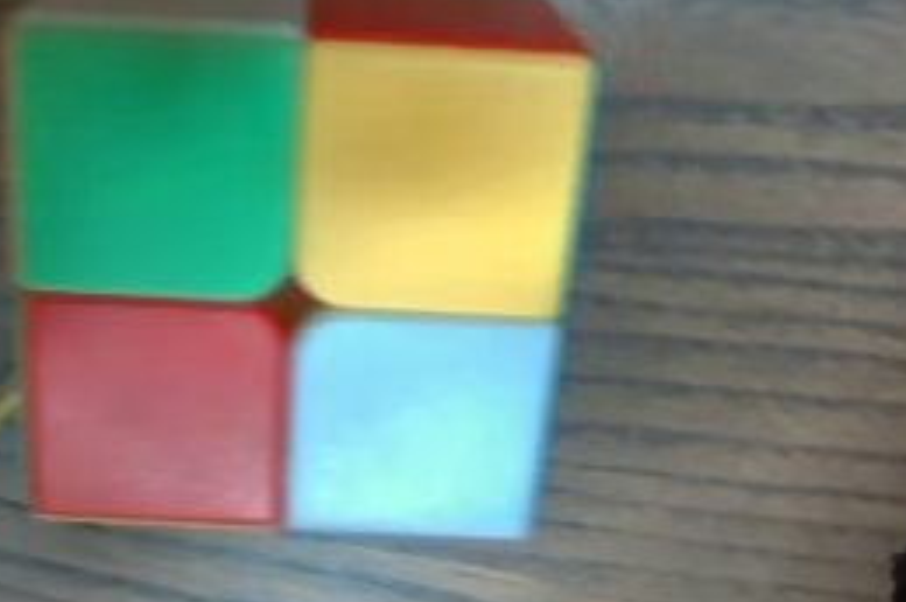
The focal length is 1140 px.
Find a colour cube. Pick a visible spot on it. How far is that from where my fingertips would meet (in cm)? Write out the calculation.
Where the fingertips would meet: at (327, 581), depth: about 9.5 cm
Colour cube: at (302, 103), depth: about 9.4 cm
Ahead = object depth - fingertip depth = 9.4 - 9.5 = -0.1 cm
Right of the fingertips: about -0.2 cm
Down from the fingertips: about -4.0 cm
Total distance = sqrt(ahead^2 + right^2 + down^2) = sqrt((-0.1)^2 + (-0.2)^2 + (-4.0)^2) = 4.0 cm
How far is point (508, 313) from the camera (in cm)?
10.0
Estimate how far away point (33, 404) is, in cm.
10.3
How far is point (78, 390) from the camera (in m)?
0.103
